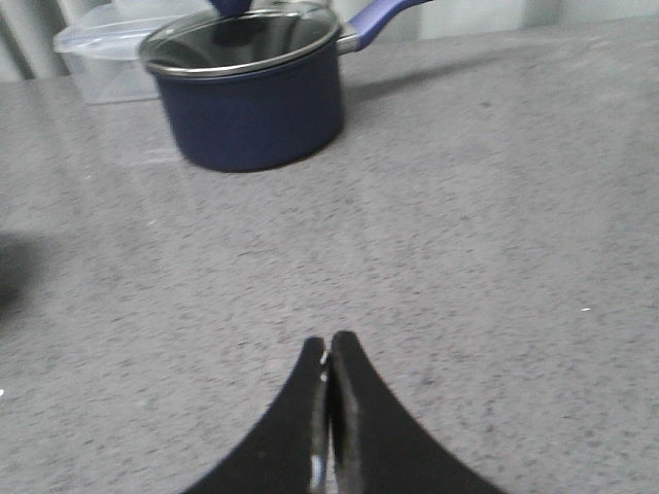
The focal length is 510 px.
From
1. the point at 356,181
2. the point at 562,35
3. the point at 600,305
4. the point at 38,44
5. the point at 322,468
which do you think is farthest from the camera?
the point at 38,44

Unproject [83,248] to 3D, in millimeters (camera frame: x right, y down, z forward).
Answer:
(-176, 10, 370)

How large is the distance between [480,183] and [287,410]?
0.33 meters

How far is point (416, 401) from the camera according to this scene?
24.3 cm

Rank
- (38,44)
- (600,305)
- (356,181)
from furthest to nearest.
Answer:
(38,44)
(356,181)
(600,305)

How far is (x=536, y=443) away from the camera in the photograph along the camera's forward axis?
221mm

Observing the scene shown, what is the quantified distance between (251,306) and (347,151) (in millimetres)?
186

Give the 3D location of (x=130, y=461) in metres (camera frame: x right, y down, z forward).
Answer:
(-0.090, 0.105, 0.236)

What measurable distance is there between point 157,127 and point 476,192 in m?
0.33

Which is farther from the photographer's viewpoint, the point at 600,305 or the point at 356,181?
the point at 356,181

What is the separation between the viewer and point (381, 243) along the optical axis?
336 mm

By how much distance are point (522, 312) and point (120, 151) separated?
0.39 meters

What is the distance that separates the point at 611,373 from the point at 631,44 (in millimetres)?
448

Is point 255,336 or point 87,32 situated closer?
point 255,336

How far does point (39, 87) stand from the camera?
2.127 ft

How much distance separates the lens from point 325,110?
0.43 m

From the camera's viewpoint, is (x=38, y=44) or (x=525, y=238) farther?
(x=38, y=44)

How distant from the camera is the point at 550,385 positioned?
242 millimetres

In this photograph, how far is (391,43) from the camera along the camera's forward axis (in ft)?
2.07

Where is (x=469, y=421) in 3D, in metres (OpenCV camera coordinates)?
(0.065, 0.085, 0.232)

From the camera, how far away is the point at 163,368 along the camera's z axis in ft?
0.90

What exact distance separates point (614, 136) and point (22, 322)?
1.471 feet

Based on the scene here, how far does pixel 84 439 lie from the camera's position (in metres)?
0.25
